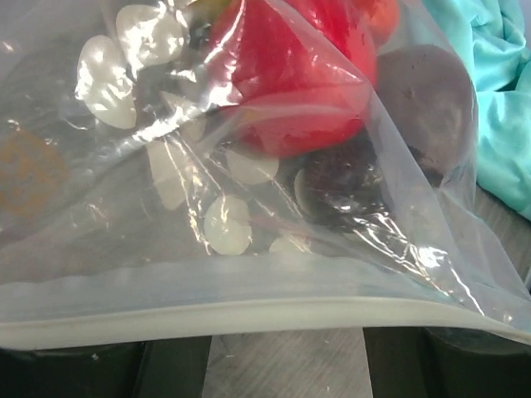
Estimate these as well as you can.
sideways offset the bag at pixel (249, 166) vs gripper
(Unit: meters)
left: 0.018 m
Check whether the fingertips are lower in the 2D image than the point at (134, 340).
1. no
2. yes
1. no
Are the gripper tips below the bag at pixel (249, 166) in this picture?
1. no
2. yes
2. yes
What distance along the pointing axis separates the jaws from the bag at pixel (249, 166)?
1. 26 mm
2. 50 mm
2. 50 mm
